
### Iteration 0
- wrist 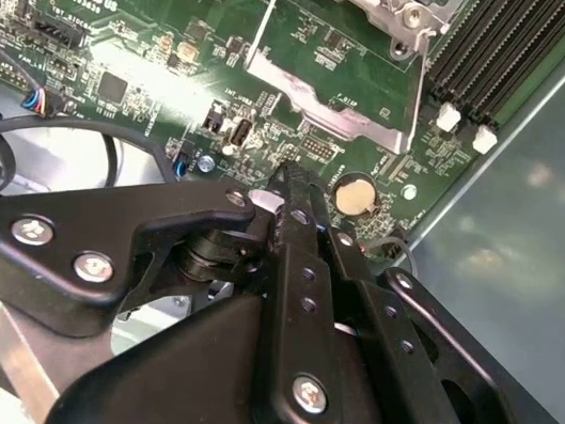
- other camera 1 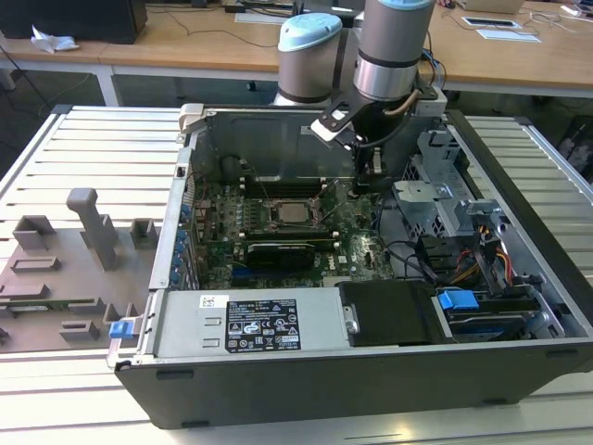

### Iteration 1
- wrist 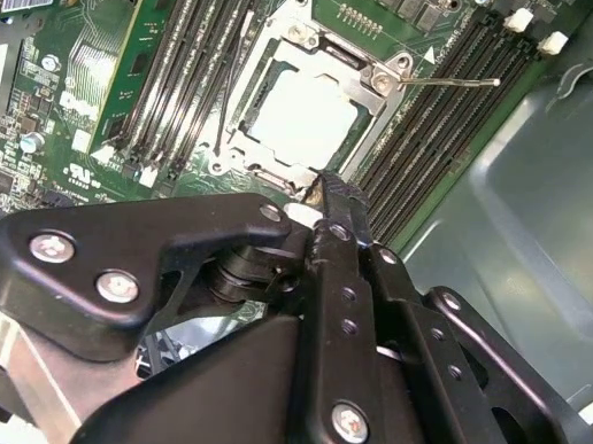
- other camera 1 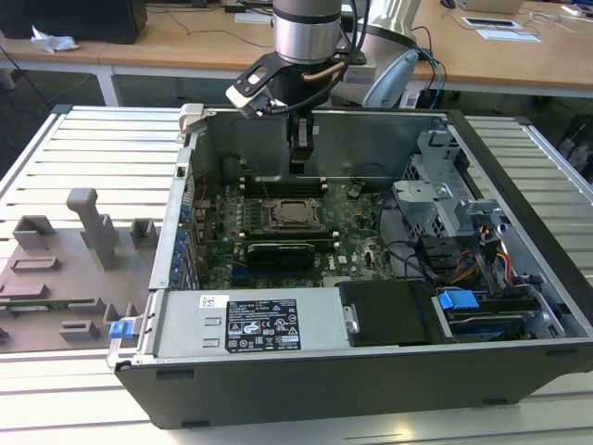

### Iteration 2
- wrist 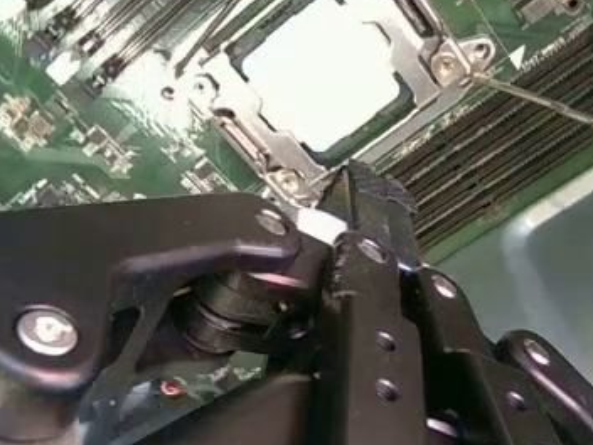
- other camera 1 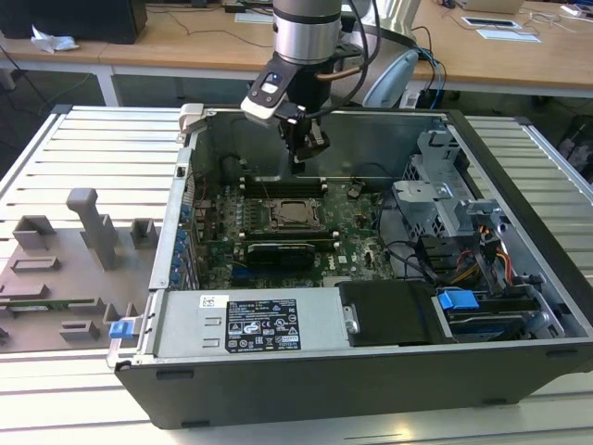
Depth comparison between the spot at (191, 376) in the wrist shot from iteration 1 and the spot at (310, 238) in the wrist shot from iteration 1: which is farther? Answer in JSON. {"estimate": "spot at (310, 238) in the wrist shot from iteration 1"}
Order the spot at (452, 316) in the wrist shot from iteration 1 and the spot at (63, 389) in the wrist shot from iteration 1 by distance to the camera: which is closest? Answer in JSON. {"estimate": "spot at (63, 389) in the wrist shot from iteration 1"}
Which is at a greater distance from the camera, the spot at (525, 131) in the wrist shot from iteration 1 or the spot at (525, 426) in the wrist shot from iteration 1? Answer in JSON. {"estimate": "spot at (525, 131) in the wrist shot from iteration 1"}
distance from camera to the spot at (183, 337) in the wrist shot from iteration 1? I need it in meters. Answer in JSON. {"estimate_m": 0.332}
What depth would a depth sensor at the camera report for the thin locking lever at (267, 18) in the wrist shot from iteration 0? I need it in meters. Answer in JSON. {"estimate_m": 0.170}
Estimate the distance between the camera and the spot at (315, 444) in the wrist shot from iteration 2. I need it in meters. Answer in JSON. {"estimate_m": 0.073}
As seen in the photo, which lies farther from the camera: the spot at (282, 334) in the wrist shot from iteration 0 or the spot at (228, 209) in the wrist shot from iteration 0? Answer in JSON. {"estimate": "spot at (228, 209) in the wrist shot from iteration 0"}
